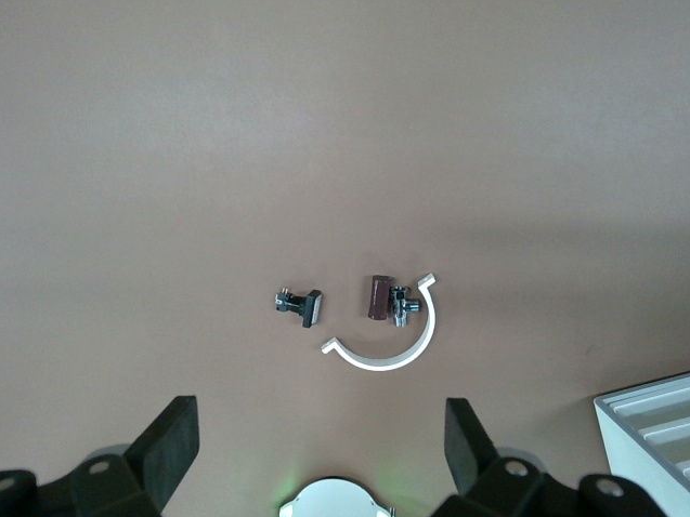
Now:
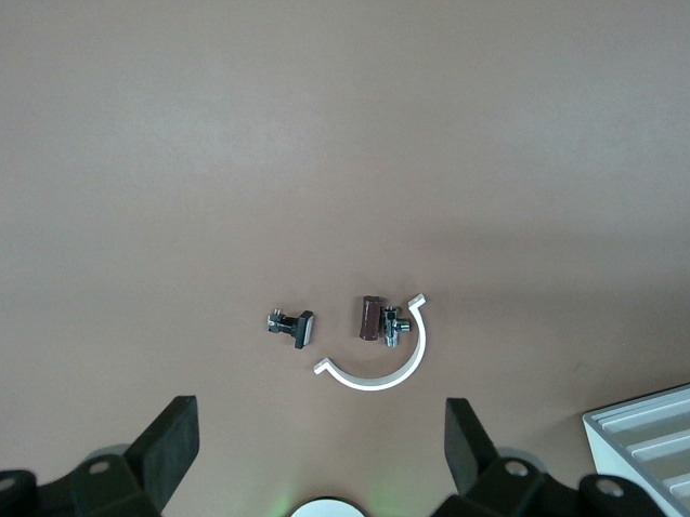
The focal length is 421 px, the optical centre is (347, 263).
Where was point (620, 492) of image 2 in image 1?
on the gripper
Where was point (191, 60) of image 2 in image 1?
[198, 31]
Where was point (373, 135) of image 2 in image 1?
[383, 110]
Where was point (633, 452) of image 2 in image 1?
[645, 435]
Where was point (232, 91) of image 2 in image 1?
[240, 64]
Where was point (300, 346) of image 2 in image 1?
[308, 325]
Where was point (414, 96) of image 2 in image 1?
[426, 69]
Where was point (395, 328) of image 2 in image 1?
[405, 308]
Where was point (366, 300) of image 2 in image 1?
[375, 279]
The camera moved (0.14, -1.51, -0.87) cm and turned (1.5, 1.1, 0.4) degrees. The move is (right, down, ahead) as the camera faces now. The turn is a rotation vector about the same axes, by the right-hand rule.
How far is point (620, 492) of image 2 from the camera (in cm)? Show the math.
Same point in image 1: it moves with the camera, so can't triangulate
Depth by eye ≈ 9.2 cm
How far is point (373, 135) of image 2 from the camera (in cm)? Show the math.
Same point in image 1: (383, 110)
Lens distortion: small
Corrected for the turn = (383, 110) rotated by (-1.5, -1.1, -0.4) degrees = (374, 122)
Shift in y = 122 - 135 = -13 px
Pixels from centre = 122 - 263 = -141 px
Depth = (focal length * move down - pixels from centre * move ahead) / shift = (421 * (-1.51) - (-141) * (-0.87)) / (-13) = (-635.71 - 122.67) / (-13) = -758.38 / (-13) = 58.3 cm
